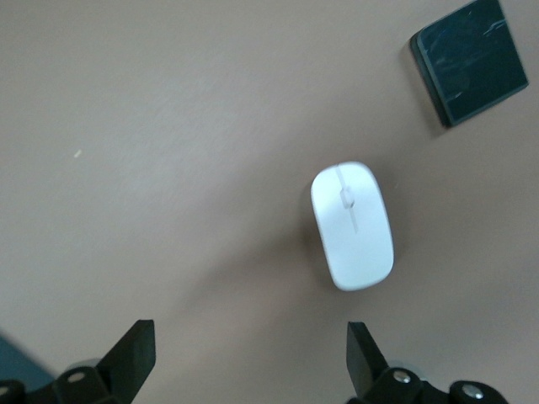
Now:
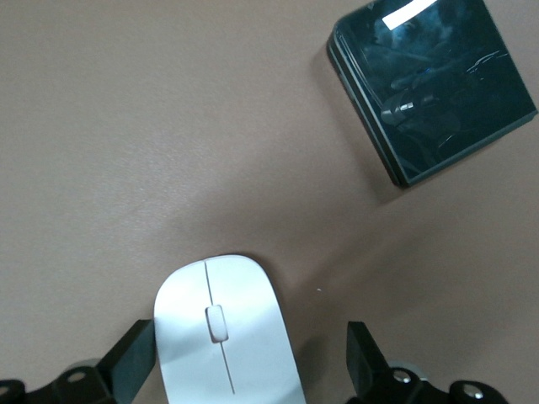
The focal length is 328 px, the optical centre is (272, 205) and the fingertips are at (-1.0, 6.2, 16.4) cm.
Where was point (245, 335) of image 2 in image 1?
[361, 204]
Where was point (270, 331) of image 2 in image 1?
[374, 203]
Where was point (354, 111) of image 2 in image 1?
[422, 82]
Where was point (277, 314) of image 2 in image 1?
[377, 195]
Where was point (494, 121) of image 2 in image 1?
[506, 86]
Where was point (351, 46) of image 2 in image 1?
[427, 46]
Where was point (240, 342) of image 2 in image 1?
[359, 207]
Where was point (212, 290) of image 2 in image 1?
[343, 180]
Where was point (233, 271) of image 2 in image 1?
[353, 170]
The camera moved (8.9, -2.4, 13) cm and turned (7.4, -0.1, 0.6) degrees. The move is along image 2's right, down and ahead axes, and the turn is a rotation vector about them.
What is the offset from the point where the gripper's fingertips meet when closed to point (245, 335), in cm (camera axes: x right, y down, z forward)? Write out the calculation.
In image 1: (361, 204)
Lens distortion: small
Corrected for the turn = (361, 204) rotated by (-7.4, 0.1, -0.6) degrees = (363, 246)
Disparity in x = 363 - 245 = 118 px
Pixels from centre = 363 - 272 = 91 px
Depth = (focal length × move right - pixels from centre × move ahead) / disparity = (328 × 8.9 - 91 × 13) / 118 = (2919.2 - 1183) / 118 = 1736.2 / 118 = 14.7 cm
Right of the camera = (x - centre x) × depth / focal length = (245 - 272) × 14.7 / 328 = -1.2 cm
Down from the camera = (y - centre y) × depth / focal length = (335 - 205) × 14.7 / 328 = 5.8 cm
Offset = (right, down, depth) - fingertips = (-1.2, 5.8, 14.7) - (-1.0, 6.2, 16.4) = (-0.2, -0.4, -1.7) cm
Between the fingers? yes
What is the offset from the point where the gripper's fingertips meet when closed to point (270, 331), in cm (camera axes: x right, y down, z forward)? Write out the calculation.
In image 1: (374, 203)
Lens distortion: small
Corrected for the turn = (374, 203) rotated by (-7.4, 0.1, -0.6) degrees = (376, 244)
Disparity in x = 376 - 270 = 106 px
Pixels from centre = 376 - 272 = 104 px
Depth = (focal length × move right - pixels from centre × move ahead) / disparity = (328 × 8.9 - 104 × 13) / 106 = (2919.2 - 1352) / 106 = 1567.2 / 106 = 14.8 cm
Right of the camera = (x - centre x) × depth / focal length = (270 - 272) × 14.8 / 328 = -0.1 cm
Down from the camera = (y - centre y) × depth / focal length = (331 - 205) × 14.8 / 328 = 5.7 cm
Offset = (right, down, depth) - fingertips = (-0.1, 5.7, 14.8) - (-1.0, 6.2, 16.4) = (0.9, -0.5, -1.6) cm
Between the fingers? yes
